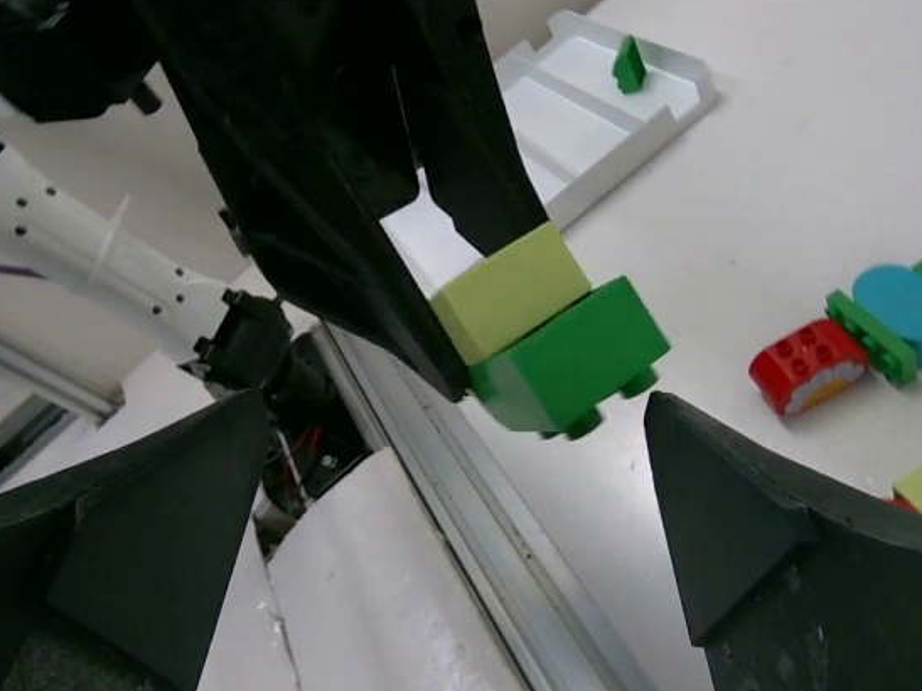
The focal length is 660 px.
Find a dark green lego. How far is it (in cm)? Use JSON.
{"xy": [594, 351], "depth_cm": 13.6}
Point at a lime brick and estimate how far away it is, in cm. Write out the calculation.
Pixel: (516, 290)
Opposite edges: (446, 333), (571, 256)
Size in the image = sqrt((571 - 446)^2 + (333 - 256)^2) = 147 px
Actual size: about 3.4 cm
Distance from the camera = focal length * actual size / size in the image = 660 * 3.4 / 147 = 15.3 cm
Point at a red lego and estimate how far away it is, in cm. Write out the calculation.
Pixel: (820, 359)
Opposite edges: (764, 393), (854, 339)
Size in the image = sqrt((854 - 764)^2 + (393 - 339)^2) = 105 px
Actual size: about 6.1 cm
Distance from the camera = focal length * actual size / size in the image = 660 * 6.1 / 105 = 38.3 cm
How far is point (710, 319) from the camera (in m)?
0.488
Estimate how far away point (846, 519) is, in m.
0.077
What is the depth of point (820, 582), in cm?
7.3
